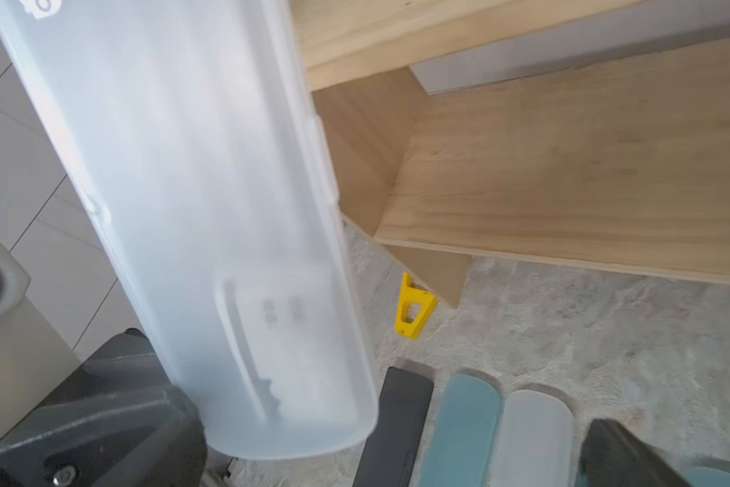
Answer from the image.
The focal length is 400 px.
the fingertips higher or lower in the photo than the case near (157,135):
lower
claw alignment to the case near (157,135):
left: 2.5 in / up: 2.2 in
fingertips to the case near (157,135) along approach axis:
1.5 in
